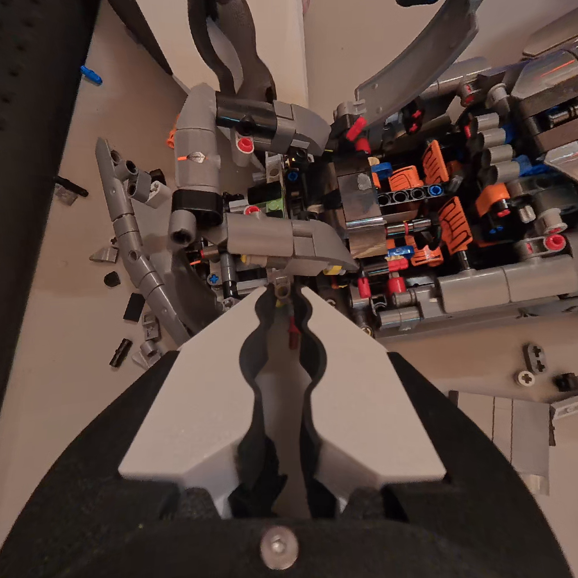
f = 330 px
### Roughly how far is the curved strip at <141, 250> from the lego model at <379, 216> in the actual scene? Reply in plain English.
Somewhere around 4.6 inches.

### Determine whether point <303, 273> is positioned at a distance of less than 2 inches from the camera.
No.

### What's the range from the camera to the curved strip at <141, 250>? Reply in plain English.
Close to 6.6 inches.

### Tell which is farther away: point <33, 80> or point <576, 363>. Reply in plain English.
I think point <33, 80>.

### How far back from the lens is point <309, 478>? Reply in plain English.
Maybe 6.0 inches.

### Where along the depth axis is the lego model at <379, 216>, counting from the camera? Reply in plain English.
5.8 inches from the camera.

